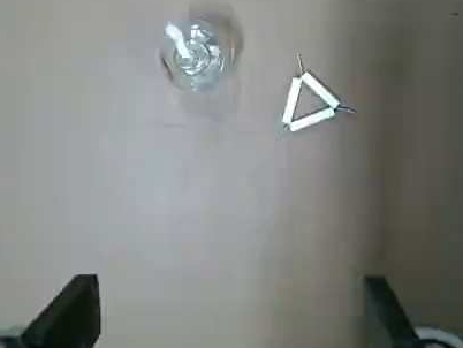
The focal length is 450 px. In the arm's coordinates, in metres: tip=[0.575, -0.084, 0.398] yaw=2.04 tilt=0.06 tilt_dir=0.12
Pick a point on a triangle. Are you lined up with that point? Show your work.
Triangle: at (308, 103)
Spot straight below the gripper: (263, 119)
Error right in the picture ≈ 0.055 m
Error up in the picture ≈ 0.019 m
Picture right, in the arm's axes = (cos(yaw), sin(yaw)) = (cos(2.04), sin(2.04)) = (-0.452, 0.892)
Picture up, in the arm's axes = (-sin(yaw), cos(yaw)) = (-0.892, -0.452)
Move = error right · picture right + error up · picture up = 0.055 · (-0.452, 0.892) + 0.019 · (-0.892, -0.452) = (-0.042, 0.040) m
Target = tip + move = (0.575, -0.084) + (-0.042, 0.040) = (0.533, -0.044) m
Length of the move = √((-0.042)² + 0.040²) = 0.058 m
Lined up (within 0.02 m)? 0.058 ≥ 0.02, so no
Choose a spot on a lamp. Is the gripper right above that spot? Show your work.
Lamp: at (195, 53)
Spot straight below the gripper: (263, 119)
Error right in the picture ≈ -0.081 m
Error up in the picture ≈ 0.080 m
Picture right, in the arm's axes = (cos(yaw), sin(yaw)) = (cos(2.04), sin(2.04)) = (-0.452, 0.892)
Picture up, in the arm's axes = (-sin(yaw), cos(yaw)) = (-0.892, -0.452)
Move = error right · picture right + error up · picture up = -0.081 · (-0.452, 0.892) + 0.080 · (-0.892, -0.452) = (-0.035, -0.108) m
Target = tip + move = (0.575, -0.084) + (-0.035, -0.108) = (0.540, -0.192) m
Length of the move = √((-0.035)² + (-0.108)²) = 0.114 m
Lined up (within 0.02 m)? 0.114 ≥ 0.02, so no
